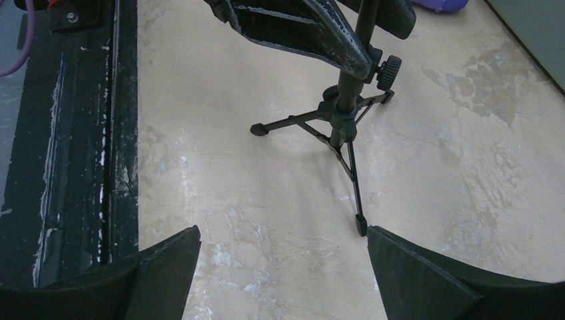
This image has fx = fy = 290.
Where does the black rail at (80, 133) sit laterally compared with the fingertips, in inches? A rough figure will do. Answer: left 10
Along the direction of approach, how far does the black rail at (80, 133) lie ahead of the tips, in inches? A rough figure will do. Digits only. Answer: 8
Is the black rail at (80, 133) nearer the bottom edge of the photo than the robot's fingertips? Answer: no
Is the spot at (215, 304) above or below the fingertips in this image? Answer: below
